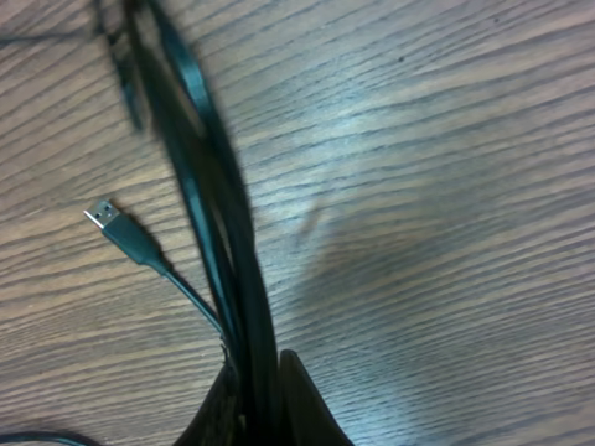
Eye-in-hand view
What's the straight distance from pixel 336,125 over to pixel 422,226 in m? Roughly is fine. 0.06
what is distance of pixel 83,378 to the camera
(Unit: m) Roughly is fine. 0.21
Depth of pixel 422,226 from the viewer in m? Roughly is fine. 0.19
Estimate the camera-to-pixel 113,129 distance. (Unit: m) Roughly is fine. 0.20
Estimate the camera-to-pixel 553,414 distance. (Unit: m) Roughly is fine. 0.19
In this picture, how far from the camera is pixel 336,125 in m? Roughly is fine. 0.19
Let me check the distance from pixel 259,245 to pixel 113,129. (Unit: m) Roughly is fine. 0.10
